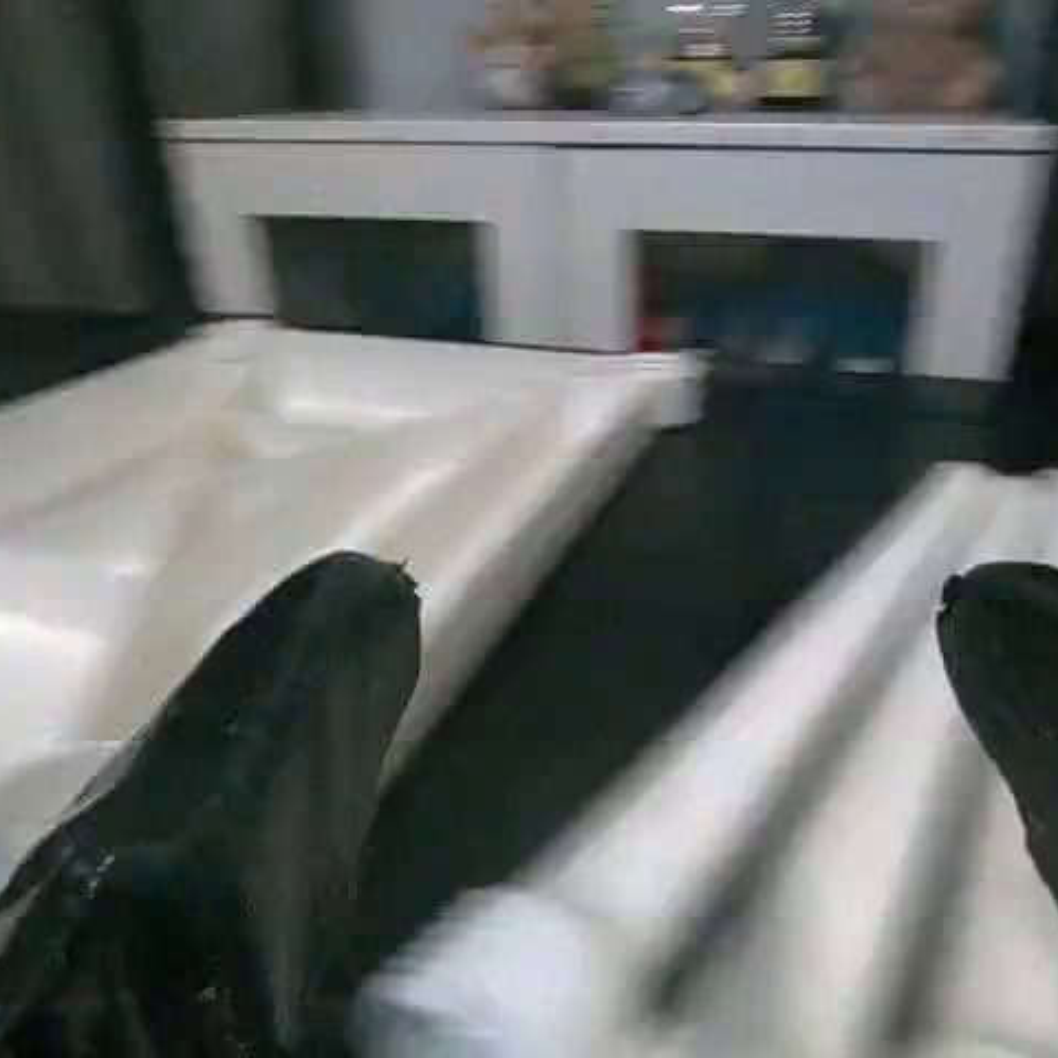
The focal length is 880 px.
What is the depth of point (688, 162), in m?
0.723
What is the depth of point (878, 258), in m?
0.735
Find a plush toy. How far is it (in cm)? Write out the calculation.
Position in the image: (926, 60)
Endpoints: (851, 56), (995, 56)
Apparent size = 995 − 851 = 144 px
Actual size ≈ 14.8 cm
Distance from the camera = focal length × actual size ÷ apparent size = 880 × 14.8 ÷ 144 = 90.4 cm
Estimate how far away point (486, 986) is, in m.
0.174
